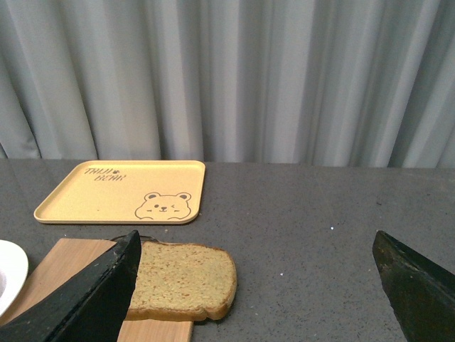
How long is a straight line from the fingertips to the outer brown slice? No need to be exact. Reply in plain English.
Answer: Something like 302 mm.
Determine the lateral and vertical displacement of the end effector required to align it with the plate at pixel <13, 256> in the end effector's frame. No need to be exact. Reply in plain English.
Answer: You'd move 318 mm left and 235 mm down.
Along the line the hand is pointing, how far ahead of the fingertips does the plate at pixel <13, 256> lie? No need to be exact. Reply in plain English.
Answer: Looks like 213 mm.
